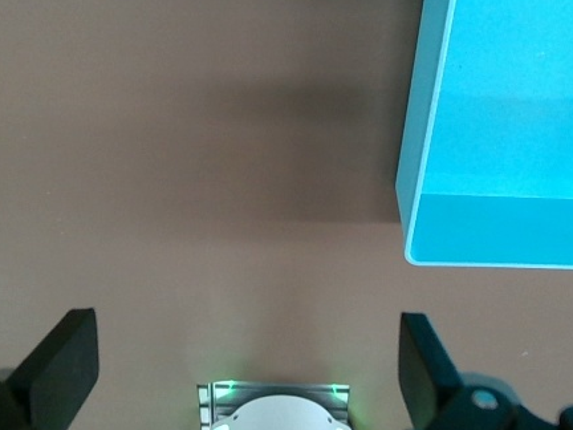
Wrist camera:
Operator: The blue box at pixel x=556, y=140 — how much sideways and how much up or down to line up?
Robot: 28 centimeters right, 2 centimeters up.
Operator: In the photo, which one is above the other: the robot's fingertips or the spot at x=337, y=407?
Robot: The robot's fingertips.
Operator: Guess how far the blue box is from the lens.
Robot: 50 centimeters.
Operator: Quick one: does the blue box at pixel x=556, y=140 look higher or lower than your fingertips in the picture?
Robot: Higher.
